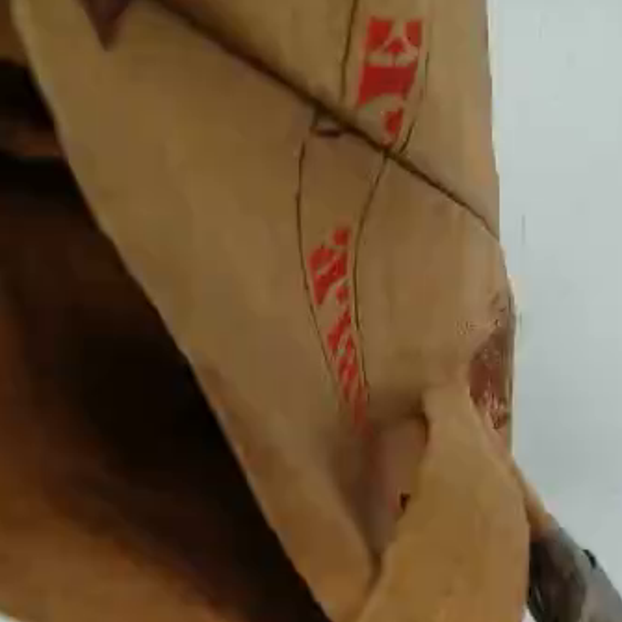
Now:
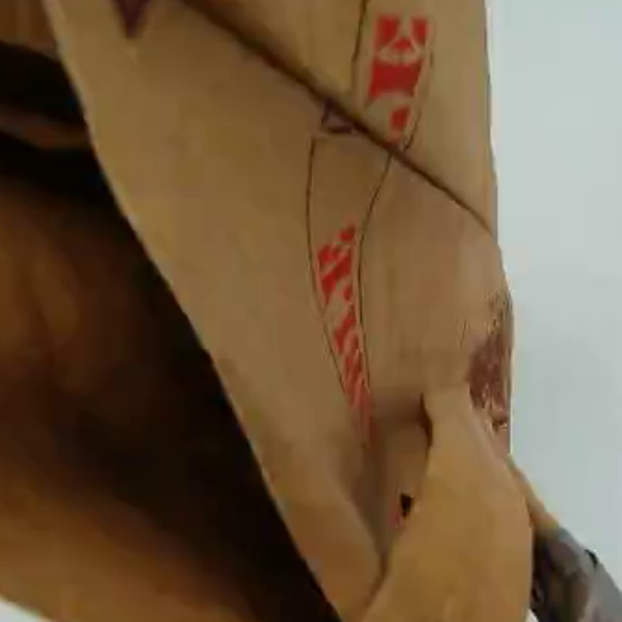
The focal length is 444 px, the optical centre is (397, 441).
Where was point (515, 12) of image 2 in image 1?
out of view
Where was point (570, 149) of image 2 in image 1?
out of view
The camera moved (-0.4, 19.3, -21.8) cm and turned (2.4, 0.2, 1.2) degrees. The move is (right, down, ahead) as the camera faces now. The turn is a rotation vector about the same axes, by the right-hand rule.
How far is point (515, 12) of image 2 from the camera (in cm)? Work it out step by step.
Same point in image 1: out of view, so can't triangulate
Depth by eye ≈ 57.6 cm
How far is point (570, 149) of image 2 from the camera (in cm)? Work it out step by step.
Same point in image 1: out of view, so can't triangulate
Depth by eye ≈ 62.9 cm
